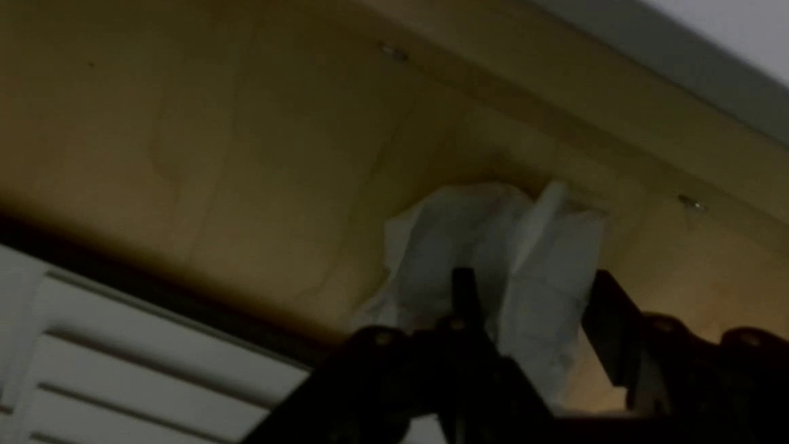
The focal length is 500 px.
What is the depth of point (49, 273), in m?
0.15
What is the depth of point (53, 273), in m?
0.16
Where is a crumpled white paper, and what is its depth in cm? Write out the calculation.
Pixel: (469, 227)
Edge pixels: (385, 237), (586, 303)
Size in the image = √((586 − 385)² + (303 − 237)²) = 212 px
Actual size ≈ 7.0 cm
Distance from the camera = focal length × actual size ÷ size in the image = 500 × 7.0 ÷ 212 = 16.5 cm
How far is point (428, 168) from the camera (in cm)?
16.4
